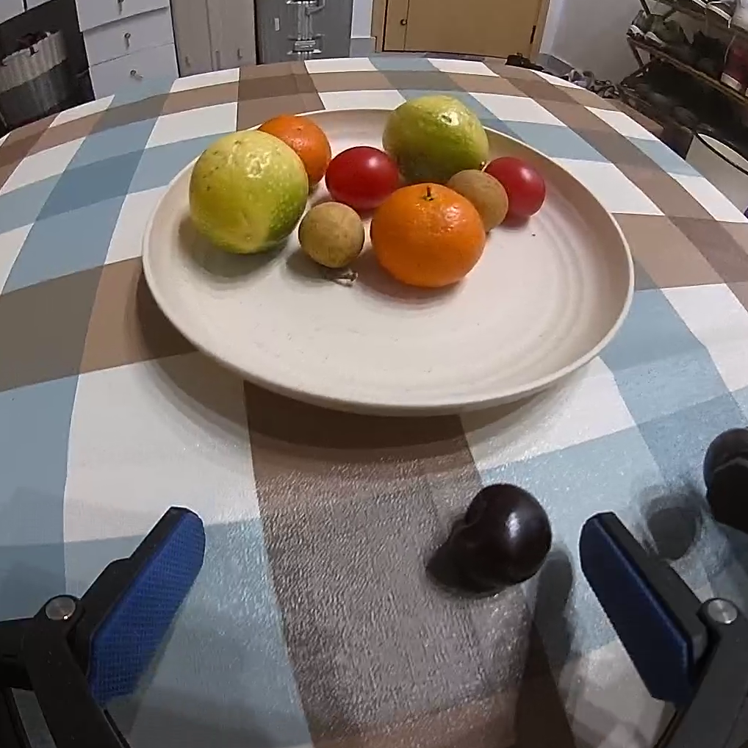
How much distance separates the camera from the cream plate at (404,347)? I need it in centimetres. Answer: 15.3 centimetres.
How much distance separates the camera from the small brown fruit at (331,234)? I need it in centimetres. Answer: 15.5 centimetres.
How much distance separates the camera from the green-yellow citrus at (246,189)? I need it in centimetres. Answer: 14.2 centimetres.
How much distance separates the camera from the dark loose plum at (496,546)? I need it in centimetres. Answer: 10.1 centimetres.
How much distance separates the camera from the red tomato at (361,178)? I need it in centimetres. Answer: 18.0 centimetres.
